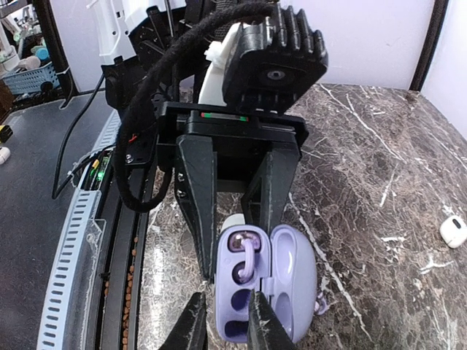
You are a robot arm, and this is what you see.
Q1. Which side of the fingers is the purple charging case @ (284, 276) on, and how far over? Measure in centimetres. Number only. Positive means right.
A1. +2.7

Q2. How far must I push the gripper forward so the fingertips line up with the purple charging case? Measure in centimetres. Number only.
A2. 1.5

